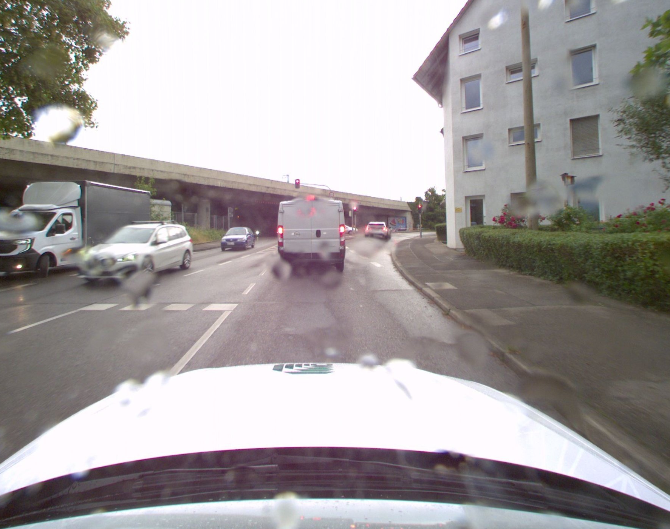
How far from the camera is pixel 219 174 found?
126ft

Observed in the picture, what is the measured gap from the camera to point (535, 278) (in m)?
8.49

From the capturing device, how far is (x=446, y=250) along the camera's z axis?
1650 cm

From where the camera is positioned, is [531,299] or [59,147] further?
[59,147]

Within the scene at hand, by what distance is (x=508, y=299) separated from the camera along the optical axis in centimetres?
665

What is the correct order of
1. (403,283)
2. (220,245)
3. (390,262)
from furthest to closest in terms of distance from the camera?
1. (220,245)
2. (390,262)
3. (403,283)

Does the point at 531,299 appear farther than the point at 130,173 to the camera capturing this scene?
No

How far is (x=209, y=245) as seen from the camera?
79.6 ft

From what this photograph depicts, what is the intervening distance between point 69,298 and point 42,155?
1024 inches

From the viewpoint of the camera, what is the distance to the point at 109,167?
29.1m

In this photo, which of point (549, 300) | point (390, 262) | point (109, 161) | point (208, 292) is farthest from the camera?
point (109, 161)

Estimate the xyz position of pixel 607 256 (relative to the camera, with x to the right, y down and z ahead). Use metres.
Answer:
(4.32, -0.16, 6.40)

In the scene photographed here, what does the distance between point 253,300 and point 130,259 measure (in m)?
4.80

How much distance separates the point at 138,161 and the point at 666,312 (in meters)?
35.4

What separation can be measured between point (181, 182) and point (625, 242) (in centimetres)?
3723

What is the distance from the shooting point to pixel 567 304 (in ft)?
20.2

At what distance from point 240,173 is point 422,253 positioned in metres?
30.6

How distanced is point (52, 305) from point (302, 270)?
21.7 ft

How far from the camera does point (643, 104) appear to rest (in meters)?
6.92

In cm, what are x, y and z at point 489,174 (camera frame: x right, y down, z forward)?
(670, -398, 1658)

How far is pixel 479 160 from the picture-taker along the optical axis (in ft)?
56.4

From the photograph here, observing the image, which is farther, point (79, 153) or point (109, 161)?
point (109, 161)

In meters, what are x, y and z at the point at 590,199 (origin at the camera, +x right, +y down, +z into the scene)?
(9.76, -2.57, 15.07)
